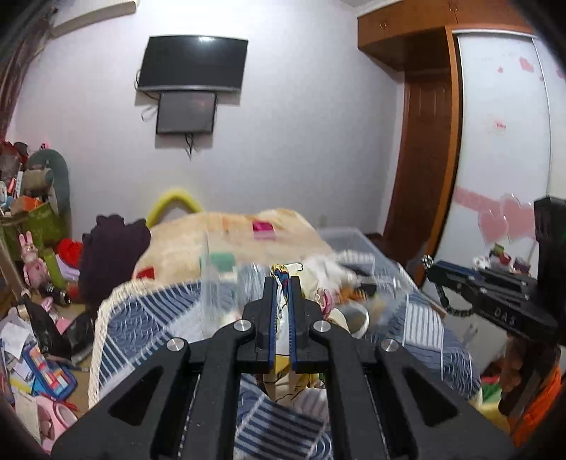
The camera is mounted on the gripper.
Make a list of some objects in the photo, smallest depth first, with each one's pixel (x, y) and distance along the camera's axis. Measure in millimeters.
1. dark purple garment: [112, 249], 559 mm
2. beige blanket: [175, 249], 612 mm
3. black television: [177, 62], 991 mm
4. yellow foam tube: [179, 194], 1399 mm

